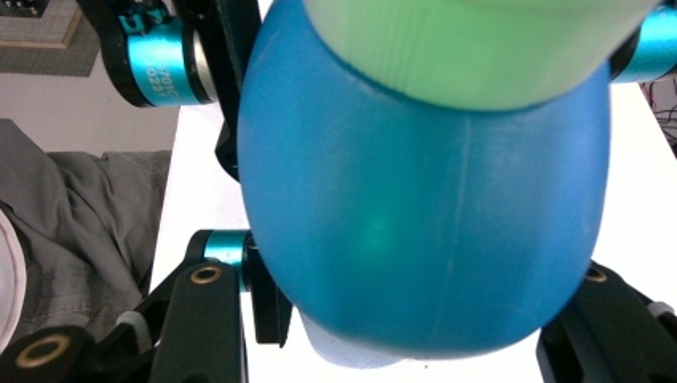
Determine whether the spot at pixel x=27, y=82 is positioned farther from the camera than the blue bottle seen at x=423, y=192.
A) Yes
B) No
A
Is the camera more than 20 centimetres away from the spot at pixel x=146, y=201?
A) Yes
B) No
A
